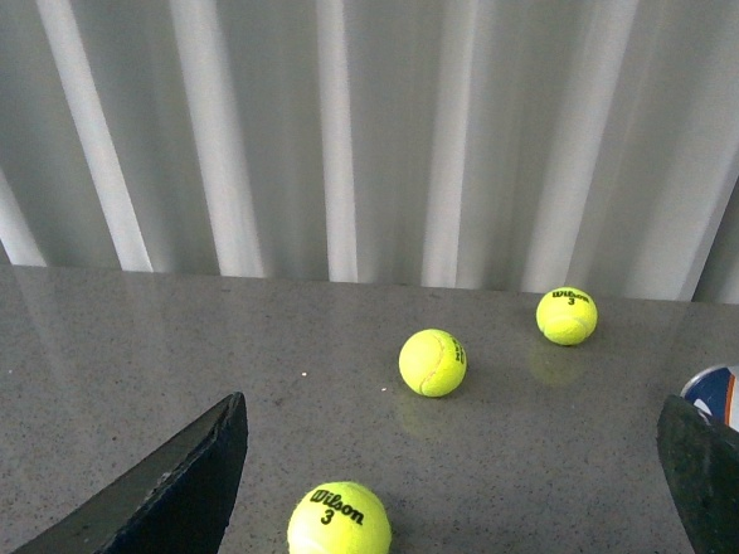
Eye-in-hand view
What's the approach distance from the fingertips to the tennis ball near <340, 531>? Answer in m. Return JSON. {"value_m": 0.123}
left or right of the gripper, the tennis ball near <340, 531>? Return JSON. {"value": "left"}
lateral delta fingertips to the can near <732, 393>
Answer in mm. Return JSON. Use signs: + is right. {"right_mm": 238}
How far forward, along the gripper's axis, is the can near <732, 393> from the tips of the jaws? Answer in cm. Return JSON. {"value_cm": 21.3}
